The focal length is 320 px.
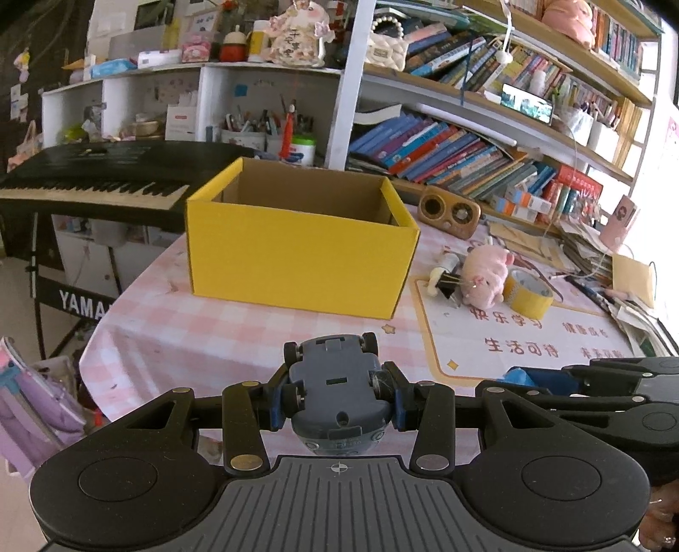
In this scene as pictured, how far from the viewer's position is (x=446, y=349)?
13.51 inches

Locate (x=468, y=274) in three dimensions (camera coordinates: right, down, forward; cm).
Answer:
(18.1, -0.3, 42.1)

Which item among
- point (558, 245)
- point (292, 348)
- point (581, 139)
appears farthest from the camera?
point (558, 245)

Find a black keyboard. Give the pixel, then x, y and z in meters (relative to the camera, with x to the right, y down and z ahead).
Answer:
(94, 178), at (-0.616, -0.255, 0.596)

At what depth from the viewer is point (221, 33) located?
65.1 centimetres

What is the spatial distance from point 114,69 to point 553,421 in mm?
1229

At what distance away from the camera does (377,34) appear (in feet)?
1.944

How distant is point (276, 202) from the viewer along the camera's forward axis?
498 millimetres

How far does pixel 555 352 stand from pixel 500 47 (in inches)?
30.66

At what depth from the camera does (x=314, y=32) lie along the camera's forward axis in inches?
22.50

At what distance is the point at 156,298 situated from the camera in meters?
0.325

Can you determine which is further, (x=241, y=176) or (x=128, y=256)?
(x=128, y=256)

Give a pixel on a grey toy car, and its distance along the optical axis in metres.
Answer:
(338, 393), 0.111 metres

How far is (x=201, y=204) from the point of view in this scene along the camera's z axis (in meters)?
0.287

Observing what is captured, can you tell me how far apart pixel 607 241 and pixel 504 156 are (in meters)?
0.389

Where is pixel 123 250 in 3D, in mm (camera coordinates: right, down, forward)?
(-804, -104, 987)

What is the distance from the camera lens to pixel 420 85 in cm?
66.5

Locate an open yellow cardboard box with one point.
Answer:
(297, 246)

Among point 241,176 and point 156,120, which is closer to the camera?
point 241,176

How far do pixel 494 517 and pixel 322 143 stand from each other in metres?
1.005
